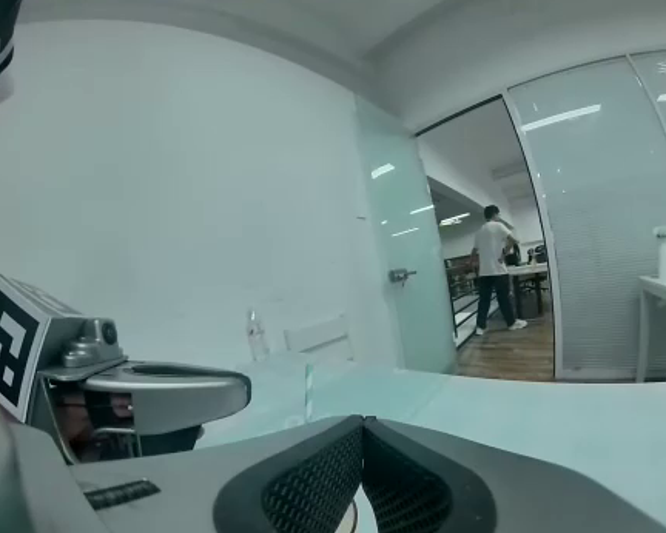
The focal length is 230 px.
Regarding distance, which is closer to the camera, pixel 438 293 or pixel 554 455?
pixel 554 455

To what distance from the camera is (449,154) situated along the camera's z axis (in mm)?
2443

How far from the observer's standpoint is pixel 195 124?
3.037ft

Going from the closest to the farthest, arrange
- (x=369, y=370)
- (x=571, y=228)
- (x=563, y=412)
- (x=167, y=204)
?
(x=563, y=412) < (x=369, y=370) < (x=167, y=204) < (x=571, y=228)

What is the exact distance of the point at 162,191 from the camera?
32.09 inches

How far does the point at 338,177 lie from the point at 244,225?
66.8 centimetres

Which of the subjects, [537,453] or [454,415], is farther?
[454,415]

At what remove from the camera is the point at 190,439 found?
13.9 centimetres

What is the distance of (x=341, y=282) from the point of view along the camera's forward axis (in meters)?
1.256

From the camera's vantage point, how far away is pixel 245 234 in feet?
3.263

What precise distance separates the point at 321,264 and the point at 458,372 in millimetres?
1688

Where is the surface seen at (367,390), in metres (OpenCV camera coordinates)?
(0.072, 0.271, 0.462)

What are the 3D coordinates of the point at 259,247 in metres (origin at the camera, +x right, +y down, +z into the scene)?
(-0.320, -0.087, 1.023)

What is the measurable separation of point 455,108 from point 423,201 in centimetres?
90.8

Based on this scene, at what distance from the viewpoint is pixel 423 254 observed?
5.626 ft

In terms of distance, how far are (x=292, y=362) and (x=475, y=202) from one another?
339.0 cm

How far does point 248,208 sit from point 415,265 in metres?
1.163

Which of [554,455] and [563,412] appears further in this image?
[563,412]

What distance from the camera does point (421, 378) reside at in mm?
456

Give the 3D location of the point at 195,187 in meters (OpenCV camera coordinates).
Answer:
(-0.562, -0.330, 0.896)

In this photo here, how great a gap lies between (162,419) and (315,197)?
123.8 centimetres

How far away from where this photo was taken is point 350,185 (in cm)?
144.7

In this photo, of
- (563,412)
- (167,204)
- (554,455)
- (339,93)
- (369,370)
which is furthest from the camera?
(339,93)
